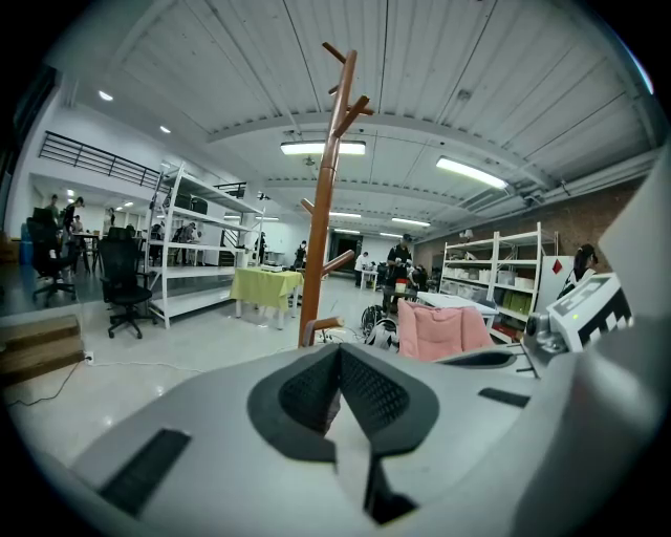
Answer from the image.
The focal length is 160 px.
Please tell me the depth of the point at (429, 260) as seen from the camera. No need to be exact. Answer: 17 feet.
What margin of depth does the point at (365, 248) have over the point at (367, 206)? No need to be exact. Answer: 3 feet.
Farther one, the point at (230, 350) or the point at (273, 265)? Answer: The point at (273, 265).
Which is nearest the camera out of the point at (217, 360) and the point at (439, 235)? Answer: The point at (217, 360).
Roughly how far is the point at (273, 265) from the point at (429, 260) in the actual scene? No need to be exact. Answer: 17 feet.
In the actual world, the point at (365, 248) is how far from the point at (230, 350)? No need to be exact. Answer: 15 feet.
